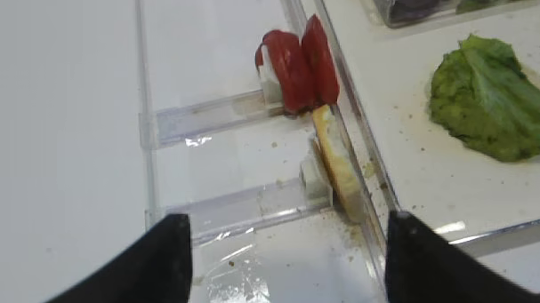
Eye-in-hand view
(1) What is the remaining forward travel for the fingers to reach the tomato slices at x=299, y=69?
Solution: 26.5 cm
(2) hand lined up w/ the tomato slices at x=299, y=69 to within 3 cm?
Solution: yes
